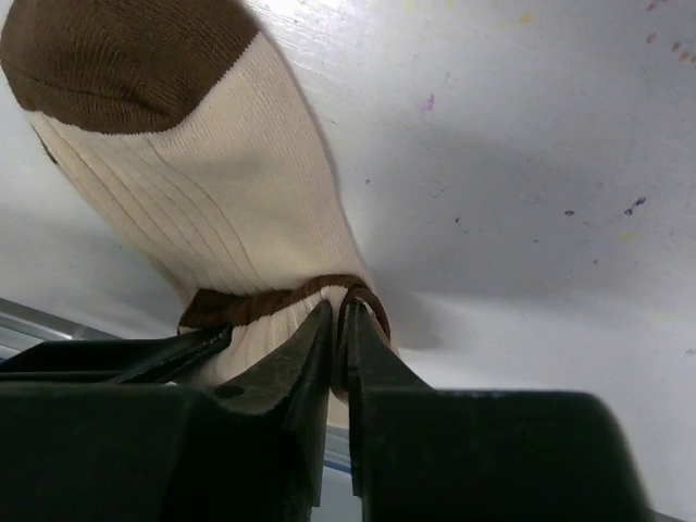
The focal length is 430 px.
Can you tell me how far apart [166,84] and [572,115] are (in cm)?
9.9

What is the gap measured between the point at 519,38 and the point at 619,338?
0.381 feet

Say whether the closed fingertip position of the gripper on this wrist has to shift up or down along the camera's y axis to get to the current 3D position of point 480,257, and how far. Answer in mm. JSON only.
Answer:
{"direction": "up", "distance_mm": 19}

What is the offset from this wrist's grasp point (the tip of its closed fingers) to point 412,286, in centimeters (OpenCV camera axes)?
(2.6, -0.8, 0.6)

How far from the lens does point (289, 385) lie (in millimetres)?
77

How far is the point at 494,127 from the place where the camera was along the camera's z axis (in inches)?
4.19

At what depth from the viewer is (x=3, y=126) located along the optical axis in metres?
0.138

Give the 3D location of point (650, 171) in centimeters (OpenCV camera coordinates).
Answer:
(7.4, -2.2, 10.7)

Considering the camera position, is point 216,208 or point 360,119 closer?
point 360,119

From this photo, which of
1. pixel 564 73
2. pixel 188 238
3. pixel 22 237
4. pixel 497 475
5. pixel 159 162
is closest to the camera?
pixel 497 475

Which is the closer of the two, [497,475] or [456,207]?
[497,475]

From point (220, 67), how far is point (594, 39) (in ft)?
0.276

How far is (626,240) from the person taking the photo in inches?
4.84

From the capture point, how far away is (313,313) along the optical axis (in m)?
0.130

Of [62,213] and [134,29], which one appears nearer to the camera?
[134,29]

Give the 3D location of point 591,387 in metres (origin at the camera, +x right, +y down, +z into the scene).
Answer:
(0.100, 0.055, 0.181)

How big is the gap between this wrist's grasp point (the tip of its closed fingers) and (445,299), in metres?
0.039

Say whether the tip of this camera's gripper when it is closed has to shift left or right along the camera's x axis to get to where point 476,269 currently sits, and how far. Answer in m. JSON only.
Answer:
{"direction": "right", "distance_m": 0.045}

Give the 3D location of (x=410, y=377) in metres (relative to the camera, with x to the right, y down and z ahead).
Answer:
(0.010, 0.023, 0.083)

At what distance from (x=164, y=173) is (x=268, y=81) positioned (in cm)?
4.5

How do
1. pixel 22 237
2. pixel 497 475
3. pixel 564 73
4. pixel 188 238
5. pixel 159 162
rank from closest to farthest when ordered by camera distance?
1. pixel 497 475
2. pixel 564 73
3. pixel 159 162
4. pixel 188 238
5. pixel 22 237

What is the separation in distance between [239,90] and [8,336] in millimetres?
253

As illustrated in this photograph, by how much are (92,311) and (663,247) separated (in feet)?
0.804

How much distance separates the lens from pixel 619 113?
0.098m

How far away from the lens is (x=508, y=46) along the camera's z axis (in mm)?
93

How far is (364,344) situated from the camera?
0.102 m

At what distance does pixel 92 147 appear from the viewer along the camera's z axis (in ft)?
0.398
